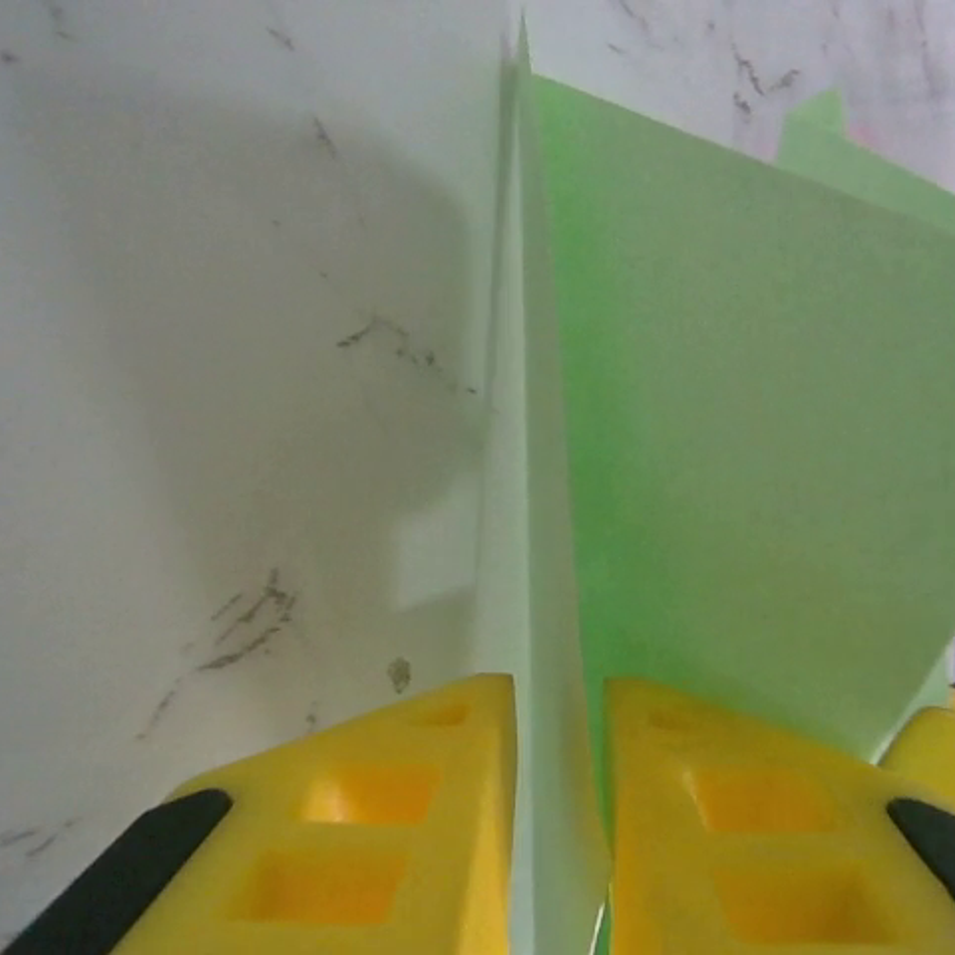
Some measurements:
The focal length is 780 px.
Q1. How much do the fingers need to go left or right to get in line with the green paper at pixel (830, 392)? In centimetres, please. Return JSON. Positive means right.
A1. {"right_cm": 3.0}

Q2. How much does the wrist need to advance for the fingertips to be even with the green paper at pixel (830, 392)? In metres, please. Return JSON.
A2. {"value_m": 0.012}

